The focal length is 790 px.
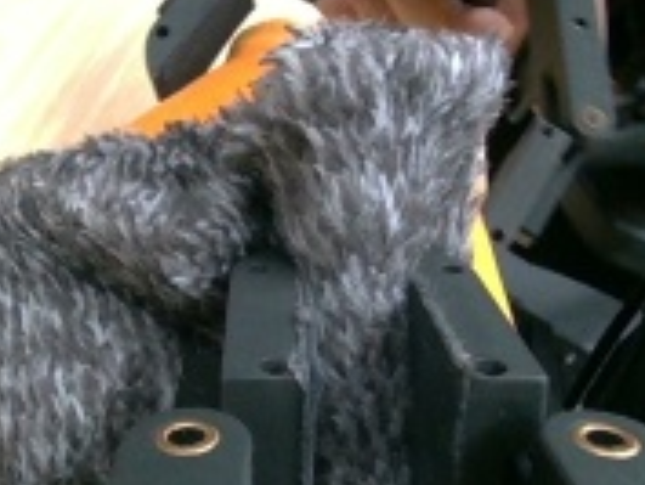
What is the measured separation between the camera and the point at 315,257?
0.100 m

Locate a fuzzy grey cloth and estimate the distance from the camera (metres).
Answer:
[16, 297], 0.111 metres

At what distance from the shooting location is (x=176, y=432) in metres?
0.071

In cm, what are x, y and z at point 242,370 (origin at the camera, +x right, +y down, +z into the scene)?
(-0.8, 1.3, 7.8)

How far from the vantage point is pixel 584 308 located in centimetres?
158.6

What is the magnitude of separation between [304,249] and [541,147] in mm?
96

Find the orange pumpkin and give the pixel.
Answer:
(209, 96)

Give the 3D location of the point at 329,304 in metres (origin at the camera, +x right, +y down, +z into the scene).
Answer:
(0.001, 0.008, 0.098)

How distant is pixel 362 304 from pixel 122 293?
3.6 centimetres

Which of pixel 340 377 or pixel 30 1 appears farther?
pixel 30 1

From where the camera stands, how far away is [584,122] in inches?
6.99

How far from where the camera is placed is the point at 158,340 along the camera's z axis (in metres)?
0.109

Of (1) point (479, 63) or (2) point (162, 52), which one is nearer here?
(1) point (479, 63)

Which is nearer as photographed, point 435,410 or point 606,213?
point 435,410

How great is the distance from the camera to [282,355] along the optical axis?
0.265 feet

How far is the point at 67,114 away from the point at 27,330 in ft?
0.685

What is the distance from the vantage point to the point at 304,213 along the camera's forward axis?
10.0 centimetres

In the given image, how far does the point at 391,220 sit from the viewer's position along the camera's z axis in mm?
99

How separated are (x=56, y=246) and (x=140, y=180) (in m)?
0.016
